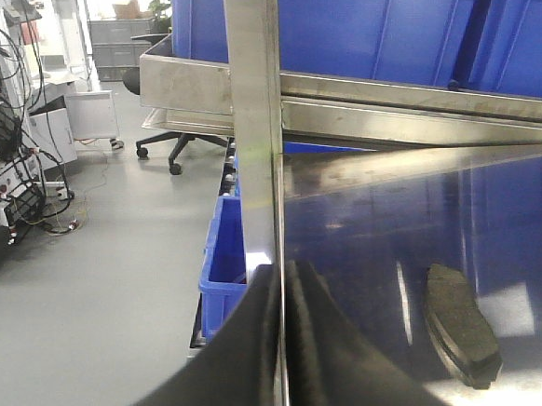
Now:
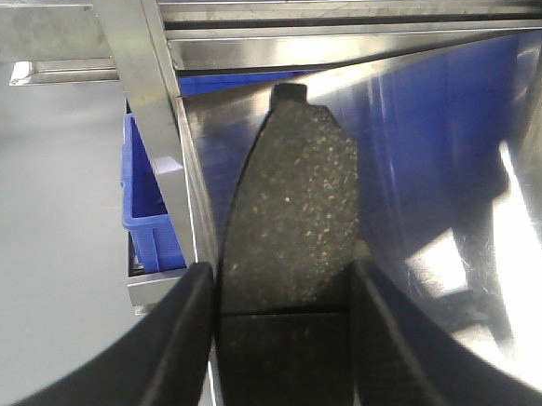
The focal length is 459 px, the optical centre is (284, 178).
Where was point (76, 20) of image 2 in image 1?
[210, 78]
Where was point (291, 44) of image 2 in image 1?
[390, 119]
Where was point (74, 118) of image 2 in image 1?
[167, 212]
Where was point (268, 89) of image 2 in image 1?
[364, 156]
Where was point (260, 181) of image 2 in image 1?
moved
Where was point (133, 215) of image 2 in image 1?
[210, 279]
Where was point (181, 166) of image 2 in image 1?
[269, 221]
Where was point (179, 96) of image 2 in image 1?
[281, 153]
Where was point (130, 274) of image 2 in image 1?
[192, 346]
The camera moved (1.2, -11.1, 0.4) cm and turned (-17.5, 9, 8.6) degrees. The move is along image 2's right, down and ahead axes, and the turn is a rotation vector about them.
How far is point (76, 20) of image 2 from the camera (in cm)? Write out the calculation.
Match in image 1: (210, 78)
Lens distortion: small
Without the rotation = (210, 78) rotated by (17.5, -9, -8.6) degrees = (90, -72)
Disparity in y = -72 − 20 = -92 px
Pixels from centre = -72 − 178 = -250 px
Depth = (focal length × move down − pixels from centre × move ahead) ÷ disparity = (459 × (-11.1) − (-250) × 0.4) ÷ (-92) = (-5094.9 − (-100)) ÷ (-92) = -4994.9 ÷ (-92) = 54.3 cm
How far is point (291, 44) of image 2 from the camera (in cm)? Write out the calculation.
Match in image 1: (390, 119)
Lens distortion: small
Without the rotation = (390, 119) rotated by (17.5, -9, -8.6) degrees = (301, -42)
Disparity in y = -42 − 44 = -86 px
Pixels from centre = -42 − 178 = -220 px
Depth = (focal length × move down − pixels from centre × move ahead) ÷ disparity = (459 × (-11.1) − (-220) × 0.4) ÷ (-86) = (-5094.9 − (-88)) ÷ (-86) = -5006.9 ÷ (-86) = 58.2 cm
